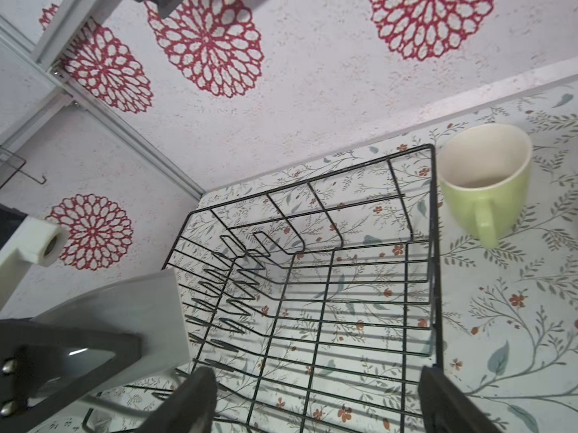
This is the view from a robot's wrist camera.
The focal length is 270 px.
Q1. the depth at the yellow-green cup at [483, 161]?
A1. Approx. 29.9 centimetres

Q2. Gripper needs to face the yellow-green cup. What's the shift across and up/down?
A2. Right 18.4 centimetres; up 2.2 centimetres

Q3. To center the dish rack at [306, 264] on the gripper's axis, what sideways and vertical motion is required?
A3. Left 2.2 centimetres; down 15.8 centimetres

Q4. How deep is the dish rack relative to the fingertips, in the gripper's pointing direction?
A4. Approx. 31.8 centimetres

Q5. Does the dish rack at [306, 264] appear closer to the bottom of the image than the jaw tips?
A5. No

